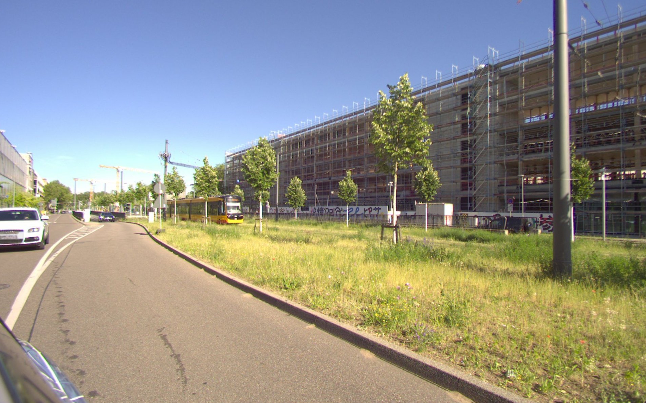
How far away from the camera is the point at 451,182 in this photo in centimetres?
4725

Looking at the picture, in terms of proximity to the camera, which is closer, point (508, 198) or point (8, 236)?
point (8, 236)

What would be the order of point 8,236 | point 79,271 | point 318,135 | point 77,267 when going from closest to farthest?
point 79,271 < point 77,267 < point 8,236 < point 318,135

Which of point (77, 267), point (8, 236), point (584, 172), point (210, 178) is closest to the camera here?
point (77, 267)

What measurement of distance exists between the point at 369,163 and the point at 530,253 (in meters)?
52.1

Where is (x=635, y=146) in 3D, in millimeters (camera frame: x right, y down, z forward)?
(29366, -4992, 32261)

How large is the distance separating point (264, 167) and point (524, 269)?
13.9 m

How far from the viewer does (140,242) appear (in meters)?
16.8

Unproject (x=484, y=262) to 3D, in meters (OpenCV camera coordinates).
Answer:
(4.70, 1.74, 9.96)

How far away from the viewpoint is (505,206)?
4476cm

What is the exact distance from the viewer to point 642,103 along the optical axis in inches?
1260

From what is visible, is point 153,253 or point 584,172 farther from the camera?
point 584,172

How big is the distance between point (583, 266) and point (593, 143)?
41458 millimetres

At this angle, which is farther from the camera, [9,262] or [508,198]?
[508,198]

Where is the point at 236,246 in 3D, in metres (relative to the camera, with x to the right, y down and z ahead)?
(-3.13, 1.56, 12.17)

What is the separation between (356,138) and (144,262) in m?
58.5

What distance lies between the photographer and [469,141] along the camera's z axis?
48.3 meters

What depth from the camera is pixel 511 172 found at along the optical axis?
45.9 metres

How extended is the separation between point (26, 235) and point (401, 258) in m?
13.7

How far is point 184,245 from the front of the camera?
44.1 ft

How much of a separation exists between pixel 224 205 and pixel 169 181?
625cm

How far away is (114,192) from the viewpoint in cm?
7490

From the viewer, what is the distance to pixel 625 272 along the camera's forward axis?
6.24m
